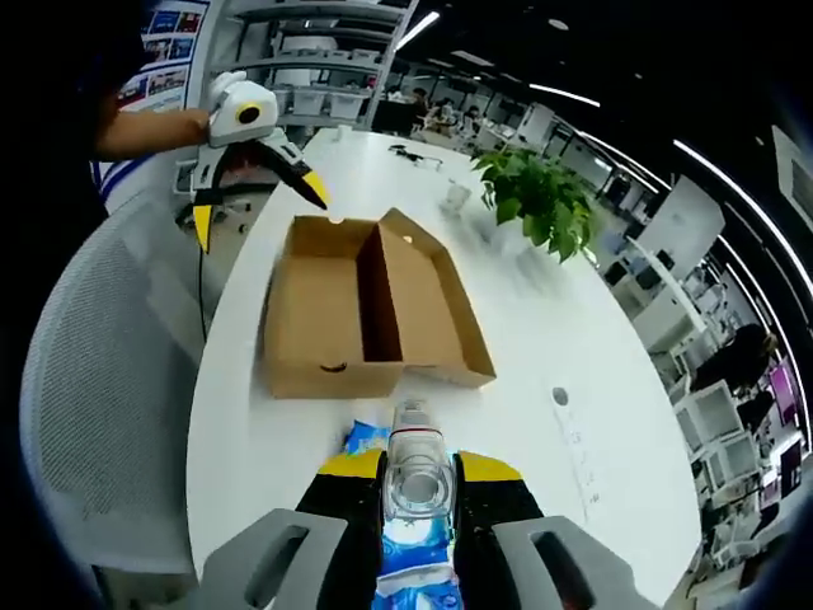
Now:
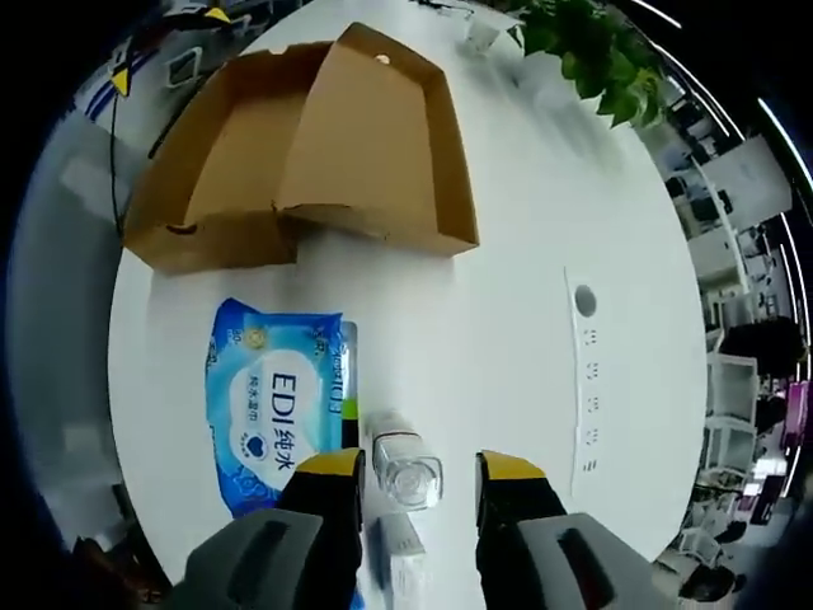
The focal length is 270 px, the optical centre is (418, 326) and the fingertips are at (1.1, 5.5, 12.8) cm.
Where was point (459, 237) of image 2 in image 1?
[483, 373]
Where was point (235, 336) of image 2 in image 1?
[364, 444]
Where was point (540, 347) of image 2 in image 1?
[538, 430]
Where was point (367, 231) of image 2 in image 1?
[437, 375]
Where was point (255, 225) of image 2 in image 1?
[386, 371]
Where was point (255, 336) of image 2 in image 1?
[379, 443]
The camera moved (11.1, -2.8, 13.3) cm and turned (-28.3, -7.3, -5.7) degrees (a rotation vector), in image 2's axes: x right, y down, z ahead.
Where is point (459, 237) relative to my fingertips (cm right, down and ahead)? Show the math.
In image 1: (483, 373)
Lens distortion: small
With the camera's turn undone = (483, 373) rotated by (28.3, 7.3, 5.7) degrees = (526, 244)
Shift in x = 526 − 459 = 67 px
Pixels from centre = 526 − 418 = 108 px
Depth = (focal length × move right − pixels from centre × move ahead) / shift = (270 × 11.1 − 108 × 13.3) / 67 = (2997 − 1436.4) / 67 = 1560.6 / 67 = 23.3 cm
Right of the camera ≈ 3.7 cm
Down from the camera ≈ -8.1 cm
From the fingertips = (right, down, depth) − fingertips = (3.7, -8.1, 23.3) − (1.1, 5.5, 12.8) = (2.6, -13.6, 10.5) cm
Between the fingers? no
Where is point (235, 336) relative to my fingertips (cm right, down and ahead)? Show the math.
In image 1: (364, 444)
Lens distortion: too large to triangulate
Depth by eye ≈ 16.8 cm
Right of the camera ≈ -13.7 cm
Down from the camera ≈ 0.7 cm
From the fingertips = (right, down, depth) − fingertips = (-13.7, 0.7, 16.8) − (1.1, 5.5, 12.8) = (-14.8, -4.8, 4.0) cm
Between the fingers? no
